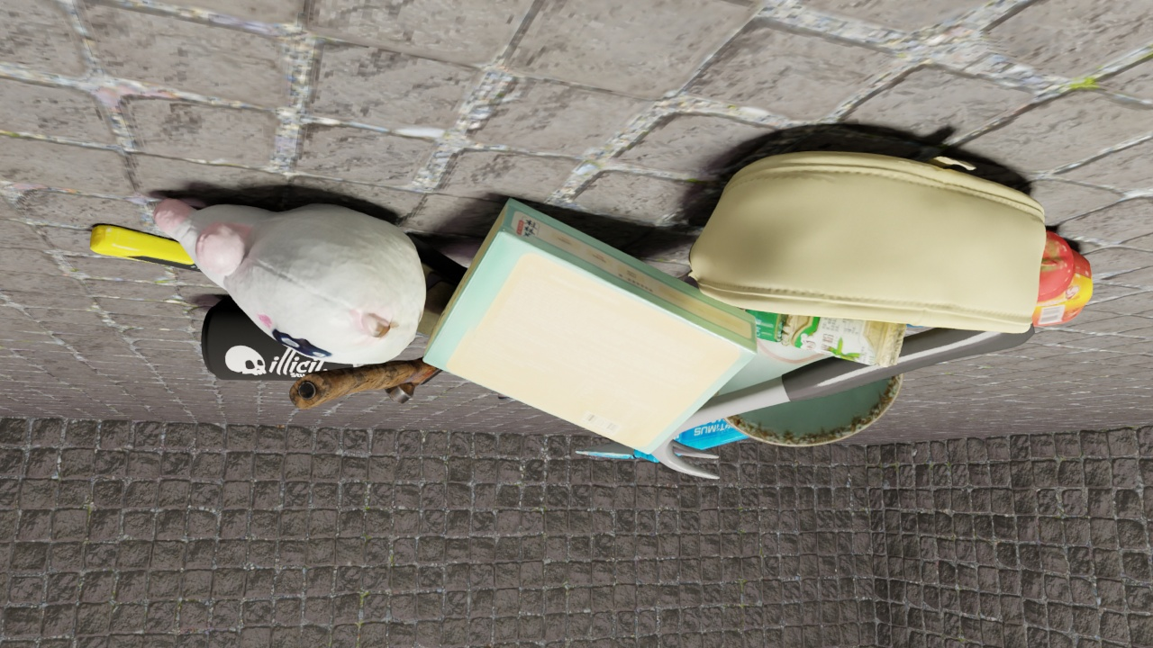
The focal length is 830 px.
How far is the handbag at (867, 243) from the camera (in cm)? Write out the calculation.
Edge pixels: (704, 225), (1043, 254)
True size parallel to the image plane ≈ 21.0 cm
Size in pixels = √((1043 - 704)² + (254 - 225)²) = 340 px
Depth = focal length × true size / size in pixels = 830 × 21.0 / 340 = 51.3 cm
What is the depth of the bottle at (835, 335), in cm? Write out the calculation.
Edge pixels: (756, 331), (901, 345)
True size parallel to the image plane ≈ 10.5 cm
Size in pixels = √((901 - 756)² + (345 - 331)²) = 146 px
Depth = focal length × true size / size in pixels = 830 × 10.5 / 146 = 59.7 cm
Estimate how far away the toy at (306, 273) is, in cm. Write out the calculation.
Edge pixels: (160, 230), (411, 239)
True size parallel to the image plane ≈ 16.6 cm
Size in pixels = √((411 - 160)² + (239 - 230)²) = 251 px
Depth = focal length × true size / size in pixels = 830 × 16.6 / 251 = 54.9 cm
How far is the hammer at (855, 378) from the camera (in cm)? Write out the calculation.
Edge pixels: (698, 477), (1034, 329)
True size parallel to the image plane ≈ 28.8 cm
Size in pixels = √((1034 - 698)² + (477 - 329)²) = 367 px
Depth = focal length × true size / size in pixels = 830 × 28.8 / 367 = 65.1 cm
